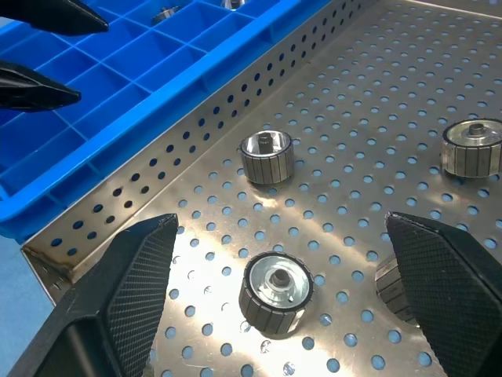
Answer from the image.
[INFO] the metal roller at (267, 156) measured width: 0.037 m
